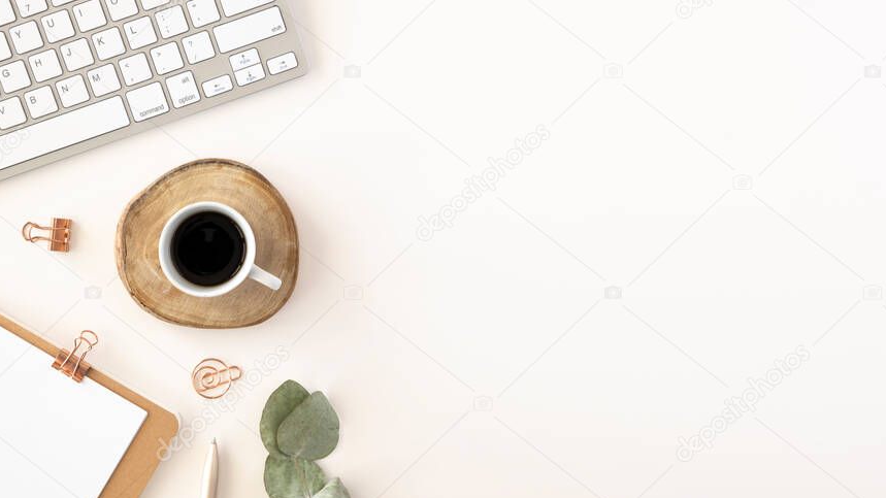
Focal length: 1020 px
Of the white coffee mug seen at x=239, y=273 and the point at x=629, y=301, the one nearer the lens is the white coffee mug seen at x=239, y=273.
As the crow flies, the eucalyptus sprig seen at x=298, y=455 to the point at x=197, y=441 is 6.3 cm.
In this image, the depth of the wooden coaster seen at x=200, y=190 is roughly 58.7 cm.
The distance between the camera and the white keyboard key seen at x=52, y=135 comes out to 59.7 cm.
